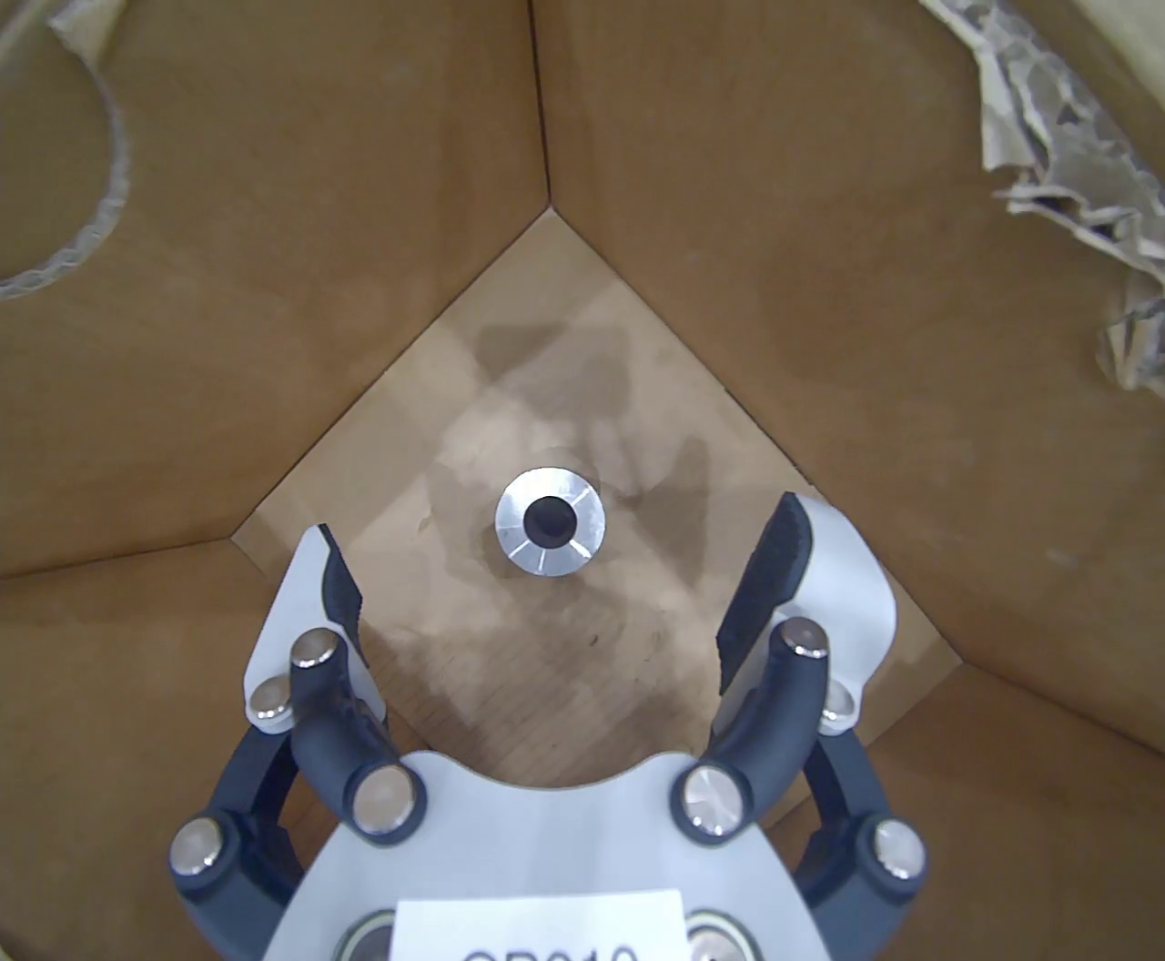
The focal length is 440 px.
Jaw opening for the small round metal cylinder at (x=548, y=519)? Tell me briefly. Something like 3.8 cm.
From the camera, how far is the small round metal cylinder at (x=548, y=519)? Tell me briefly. Roughly 15.9 cm from the viewpoint.
